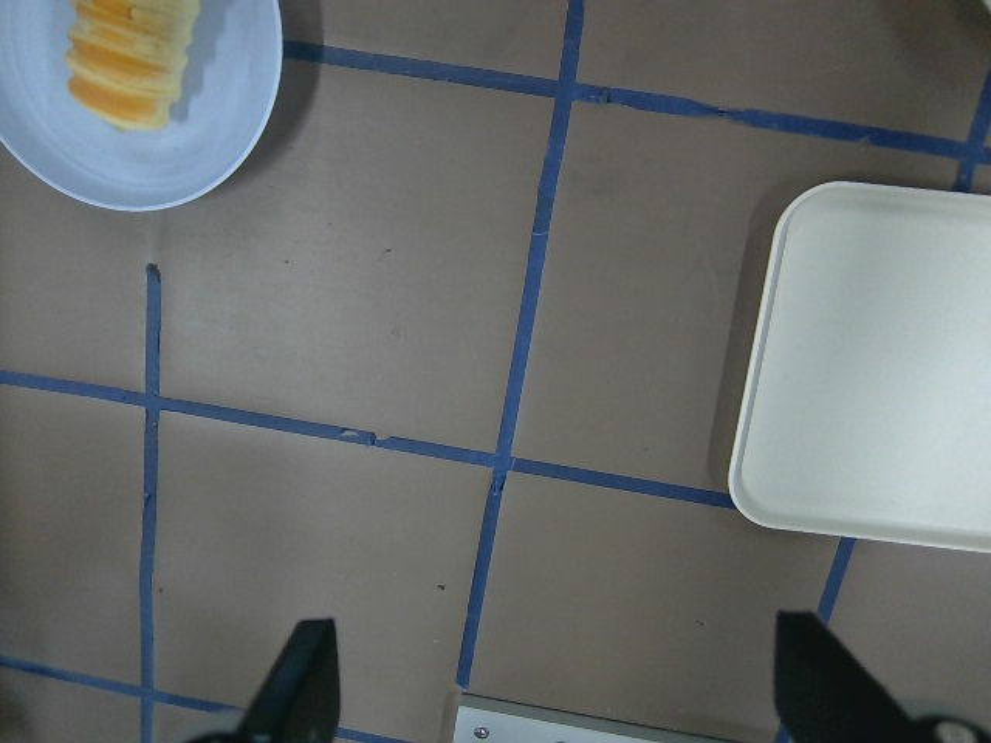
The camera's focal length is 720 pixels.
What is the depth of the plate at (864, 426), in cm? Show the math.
Actual size ≈ 22.3 cm
Opposite edges: (857, 536), (892, 188)
Size in pixels = √((892 − 857)² + (536 − 188)²) = 350 px
Depth = focal length × actual size / size in pixels = 720 × 22.3 / 350 = 45.9 cm
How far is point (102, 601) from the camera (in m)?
0.546
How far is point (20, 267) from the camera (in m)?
0.481
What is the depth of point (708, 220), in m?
0.435
